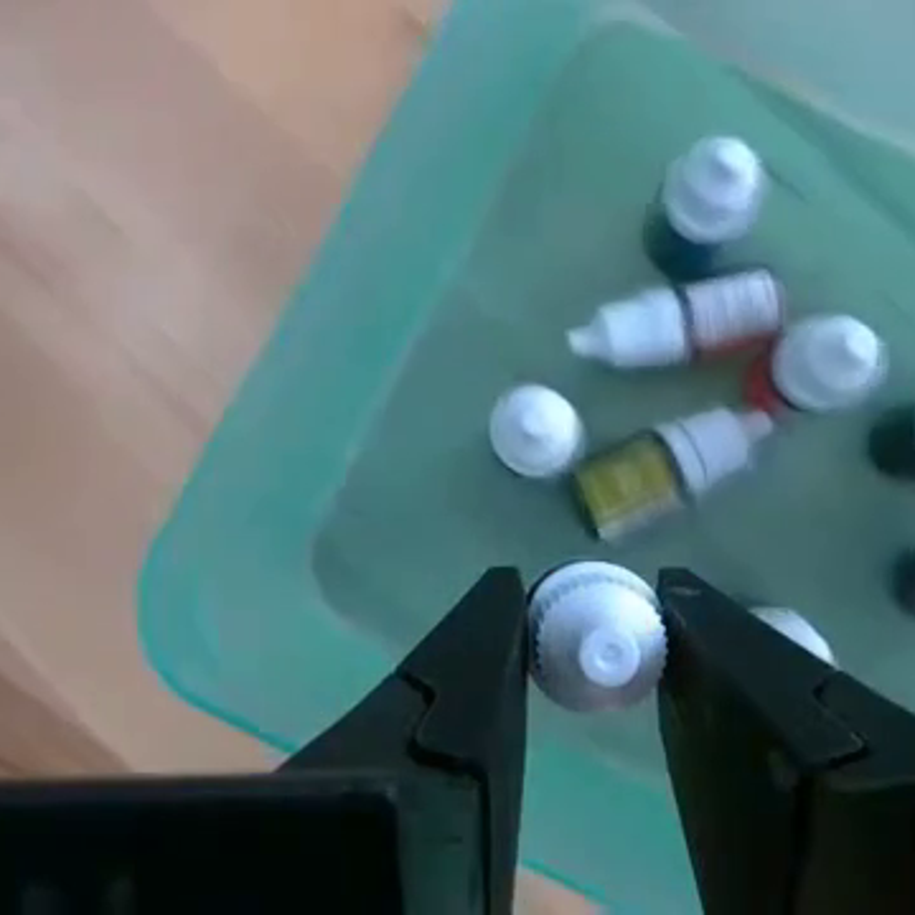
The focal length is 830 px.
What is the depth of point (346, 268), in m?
0.206
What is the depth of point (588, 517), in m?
0.199
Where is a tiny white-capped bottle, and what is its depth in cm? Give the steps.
Position in the image: (636, 481)
Edges: (581, 507), (770, 420)
Span in the image = sqrt((770 - 581)^2 + (507 - 420)^2) = 208 px
True span ≈ 5.0 cm
Depth = focal length * true span / span in the image = 830 * 5.0 / 208 = 20.0 cm
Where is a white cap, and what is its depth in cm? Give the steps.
Position in the image: (827, 352)
Edges: (773, 363), (885, 363)
Span in the image = 885 - 773 = 112 px
True span ≈ 2.2 cm
Depth = focal length * true span / span in the image = 830 * 2.2 / 112 = 16.3 cm
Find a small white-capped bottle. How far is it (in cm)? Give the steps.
Position in the image: (590, 606)
Edges: (597, 562), (597, 710)
Span in the image = 710 - 562 = 148 px
True span ≈ 1.6 cm
Depth = focal length * true span / span in the image = 830 * 1.6 / 148 = 9.0 cm
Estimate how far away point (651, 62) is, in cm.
20.9
